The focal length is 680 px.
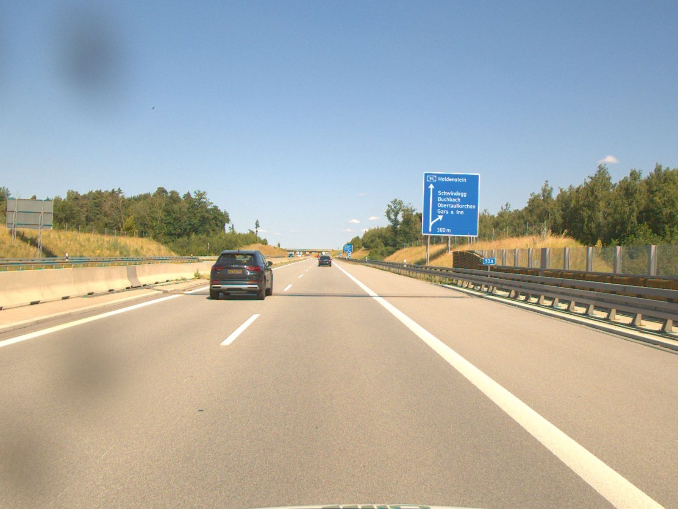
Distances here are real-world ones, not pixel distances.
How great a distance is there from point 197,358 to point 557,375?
509 cm

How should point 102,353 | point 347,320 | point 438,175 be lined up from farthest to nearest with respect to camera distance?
point 438,175 → point 347,320 → point 102,353

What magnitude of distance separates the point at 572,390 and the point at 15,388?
6.33 m

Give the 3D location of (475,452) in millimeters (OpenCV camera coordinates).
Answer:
(1072, 1477, 5366)

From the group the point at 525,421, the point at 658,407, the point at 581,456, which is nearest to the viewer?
the point at 581,456

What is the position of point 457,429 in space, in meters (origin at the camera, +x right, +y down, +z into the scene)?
(1.05, 1.49, 6.10)

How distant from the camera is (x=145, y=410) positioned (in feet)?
21.9

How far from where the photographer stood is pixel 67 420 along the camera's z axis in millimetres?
6217

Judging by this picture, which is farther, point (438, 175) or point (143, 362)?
point (438, 175)

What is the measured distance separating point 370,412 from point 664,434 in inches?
103

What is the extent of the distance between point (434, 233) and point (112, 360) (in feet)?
184

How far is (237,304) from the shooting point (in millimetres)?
20623

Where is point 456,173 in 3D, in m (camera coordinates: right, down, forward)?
(11.09, -7.31, 64.52)

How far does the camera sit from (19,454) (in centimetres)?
521

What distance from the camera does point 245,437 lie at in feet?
19.0

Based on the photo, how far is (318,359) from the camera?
32.9ft

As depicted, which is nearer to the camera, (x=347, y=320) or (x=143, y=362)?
(x=143, y=362)

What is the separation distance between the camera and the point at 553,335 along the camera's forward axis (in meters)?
13.5

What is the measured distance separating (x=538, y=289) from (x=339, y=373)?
1372 cm

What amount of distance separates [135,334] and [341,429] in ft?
25.3

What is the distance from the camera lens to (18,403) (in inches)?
275

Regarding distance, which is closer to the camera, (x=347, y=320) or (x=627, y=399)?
(x=627, y=399)

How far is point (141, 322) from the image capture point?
1508 cm
